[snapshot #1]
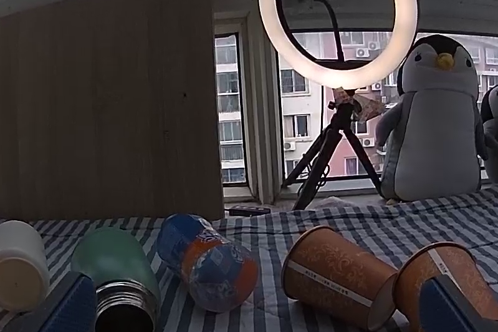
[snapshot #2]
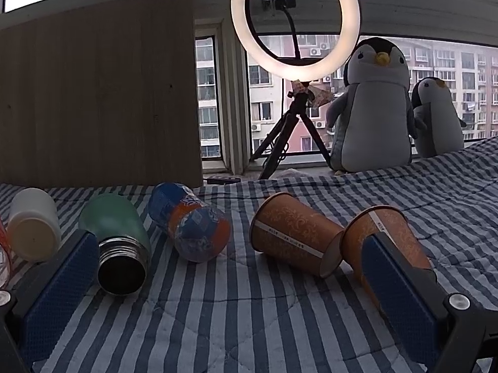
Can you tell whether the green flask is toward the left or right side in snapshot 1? left
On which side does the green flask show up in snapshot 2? left
